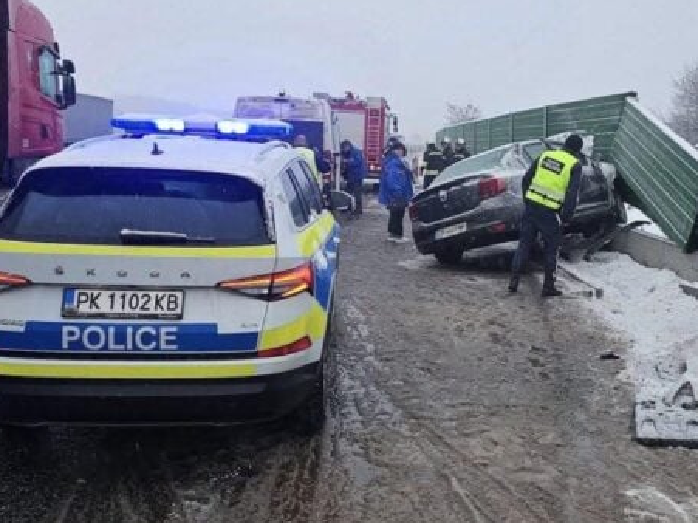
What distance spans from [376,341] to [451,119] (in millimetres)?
69167

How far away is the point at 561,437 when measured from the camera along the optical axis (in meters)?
4.47

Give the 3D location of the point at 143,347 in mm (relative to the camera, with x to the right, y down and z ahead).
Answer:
(-897, 376, 3719)

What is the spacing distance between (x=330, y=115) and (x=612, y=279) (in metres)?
10.2

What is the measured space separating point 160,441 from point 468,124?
25526 millimetres

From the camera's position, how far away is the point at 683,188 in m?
8.74

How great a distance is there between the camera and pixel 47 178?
4101 mm

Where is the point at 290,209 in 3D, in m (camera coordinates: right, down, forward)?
(-0.30, -0.27, 4.36)

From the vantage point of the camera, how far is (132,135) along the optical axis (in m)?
5.67

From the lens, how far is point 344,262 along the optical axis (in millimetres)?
10986

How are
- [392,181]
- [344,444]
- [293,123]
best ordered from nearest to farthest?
[344,444] → [392,181] → [293,123]

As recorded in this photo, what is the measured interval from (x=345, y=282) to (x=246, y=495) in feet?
18.7

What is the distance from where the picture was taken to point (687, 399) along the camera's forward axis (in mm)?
4703

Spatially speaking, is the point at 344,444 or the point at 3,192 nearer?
the point at 344,444

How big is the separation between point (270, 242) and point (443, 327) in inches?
138

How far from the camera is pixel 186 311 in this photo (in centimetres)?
373

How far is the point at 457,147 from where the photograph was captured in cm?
1912

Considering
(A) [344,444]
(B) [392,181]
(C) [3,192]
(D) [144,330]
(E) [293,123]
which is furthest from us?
(E) [293,123]

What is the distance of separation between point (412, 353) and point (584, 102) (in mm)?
8856

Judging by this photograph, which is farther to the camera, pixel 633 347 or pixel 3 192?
pixel 3 192

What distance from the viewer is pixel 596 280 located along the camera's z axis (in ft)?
29.5

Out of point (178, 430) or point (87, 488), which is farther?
point (178, 430)

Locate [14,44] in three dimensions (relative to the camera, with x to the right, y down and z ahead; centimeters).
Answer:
(-406, -266, 1049)
